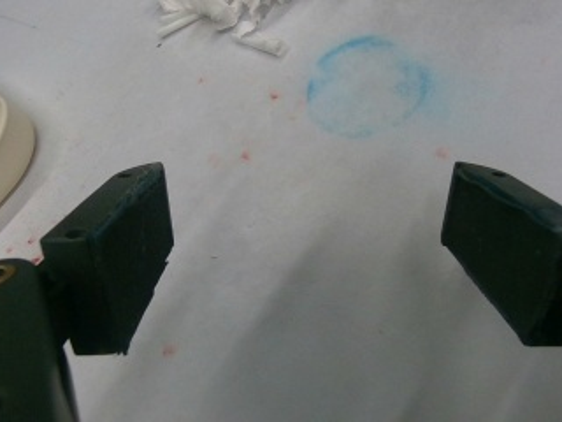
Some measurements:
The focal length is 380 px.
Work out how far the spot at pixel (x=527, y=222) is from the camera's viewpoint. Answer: 2.8 in
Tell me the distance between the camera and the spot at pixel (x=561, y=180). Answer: 4.3 in
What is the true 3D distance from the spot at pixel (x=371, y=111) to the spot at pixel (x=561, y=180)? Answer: 2.5 in
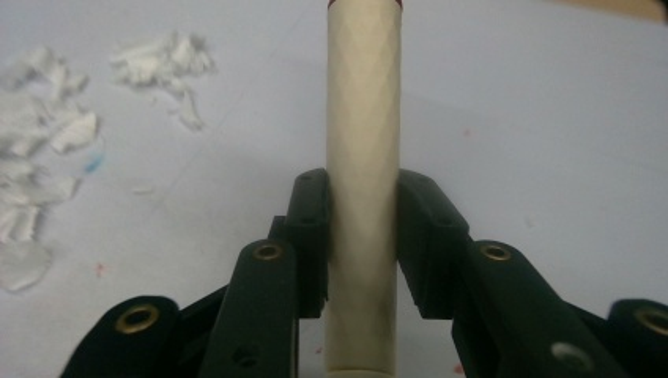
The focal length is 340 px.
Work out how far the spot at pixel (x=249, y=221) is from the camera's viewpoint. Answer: 6.5 in
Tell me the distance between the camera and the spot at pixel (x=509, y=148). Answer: 7.7 in
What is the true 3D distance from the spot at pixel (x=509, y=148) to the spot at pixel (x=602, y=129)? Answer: 2.5 in
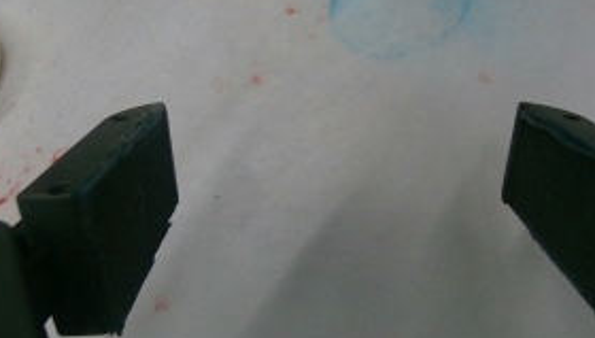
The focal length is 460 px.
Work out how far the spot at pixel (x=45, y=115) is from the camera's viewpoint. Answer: 7.0 in
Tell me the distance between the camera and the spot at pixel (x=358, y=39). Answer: 5.8 in
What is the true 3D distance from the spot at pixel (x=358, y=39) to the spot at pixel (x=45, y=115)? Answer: 4.8 in
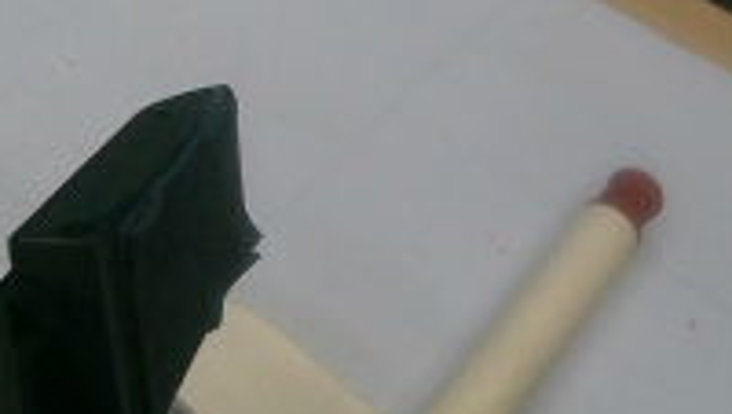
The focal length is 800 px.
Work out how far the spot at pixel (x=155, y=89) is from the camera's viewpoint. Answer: 11.5 in
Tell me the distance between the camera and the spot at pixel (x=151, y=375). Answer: 3.0 in
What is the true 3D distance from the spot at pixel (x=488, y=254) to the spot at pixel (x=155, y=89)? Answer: 5.2 in
